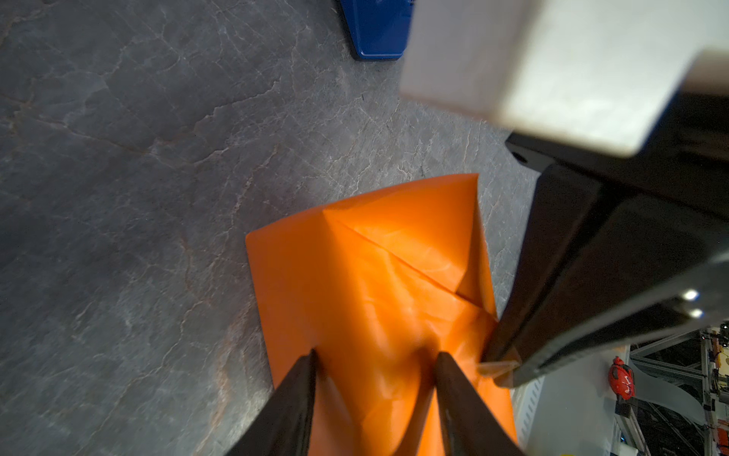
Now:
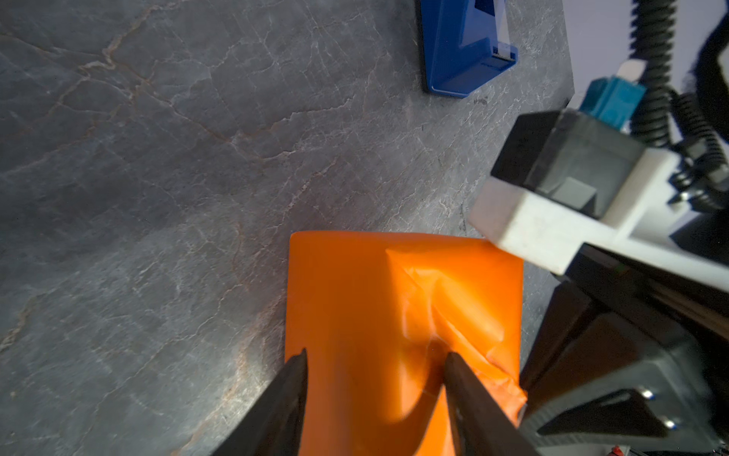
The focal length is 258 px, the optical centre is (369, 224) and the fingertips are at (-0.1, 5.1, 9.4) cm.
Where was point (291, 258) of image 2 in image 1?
[250, 260]
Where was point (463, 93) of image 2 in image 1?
[396, 54]
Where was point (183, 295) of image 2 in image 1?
[136, 328]
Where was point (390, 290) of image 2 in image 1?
[339, 252]
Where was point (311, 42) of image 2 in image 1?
[217, 28]
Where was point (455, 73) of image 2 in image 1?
[379, 32]
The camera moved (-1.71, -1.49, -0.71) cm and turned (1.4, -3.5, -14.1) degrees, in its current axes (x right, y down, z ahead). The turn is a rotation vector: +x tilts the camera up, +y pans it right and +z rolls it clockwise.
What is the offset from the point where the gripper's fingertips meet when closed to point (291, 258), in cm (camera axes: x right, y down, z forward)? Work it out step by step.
Match in image 1: (250, 260)
Lens distortion: small
Corrected for the turn = (250, 260) rotated by (-1.4, 3.5, 14.1) degrees = (262, 238)
Shift in x = 262 − 291 = -29 px
Pixels from centre = 262 − 369 = -107 px
Depth = (focal length × move right − pixels from centre × move ahead) / shift = (258 × (-1.71) − (-107) × (-0.71)) / (-29) = (-441.18 − 75.97) / (-29) = -517.15 / (-29) = 17.8 cm
Right of the camera = (x − centre x) × depth / focal length = (291 − 369) × 17.8 / 258 = -5.4 cm
Down from the camera = (y − centre y) × depth / focal length = (258 − 224) × 17.8 / 258 = 2.3 cm
Offset = (right, down, depth) − fingertips = (-5.4, 2.3, 17.8) − (-0.1, 5.1, 9.4) = (-5.3, -2.8, 8.4) cm
Would closing now pinch that exact spot? no
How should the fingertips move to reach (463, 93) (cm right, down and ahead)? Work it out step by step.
Match in image 1: (396, 54)
Lens distortion: small, but non-square pixels can throw off triangulation
Estimated depth ≈ 27.0 cm
Right of the camera ≈ 9.8 cm
Down from the camera ≈ -12.8 cm
Offset = (right, down, depth) − fingertips = (9.8, -12.8, 27.0) − (-0.1, 5.1, 9.4) = (9.9, -17.9, 17.6) cm
Would closing now pinch that exact spot? no
